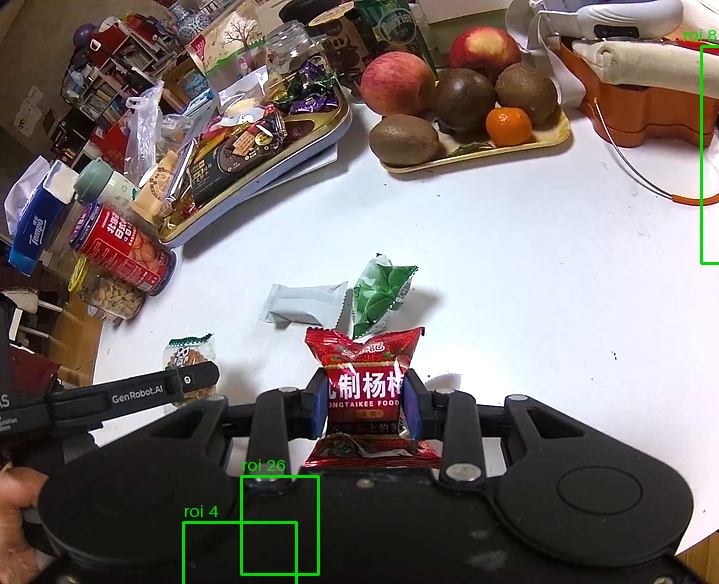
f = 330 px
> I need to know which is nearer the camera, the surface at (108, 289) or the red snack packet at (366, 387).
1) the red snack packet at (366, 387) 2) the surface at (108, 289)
1) the red snack packet at (366, 387)
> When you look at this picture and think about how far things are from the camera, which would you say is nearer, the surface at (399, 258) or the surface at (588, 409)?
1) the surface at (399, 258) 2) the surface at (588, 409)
2) the surface at (588, 409)
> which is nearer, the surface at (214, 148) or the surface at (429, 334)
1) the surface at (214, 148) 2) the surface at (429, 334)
2) the surface at (429, 334)
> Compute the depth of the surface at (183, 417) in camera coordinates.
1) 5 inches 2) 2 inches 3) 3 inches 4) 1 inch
3) 3 inches
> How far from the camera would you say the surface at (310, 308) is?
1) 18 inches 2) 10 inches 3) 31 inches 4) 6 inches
2) 10 inches
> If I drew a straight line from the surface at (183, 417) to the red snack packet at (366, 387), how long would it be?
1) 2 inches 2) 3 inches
2) 3 inches
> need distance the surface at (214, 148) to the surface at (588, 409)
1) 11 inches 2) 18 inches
2) 18 inches
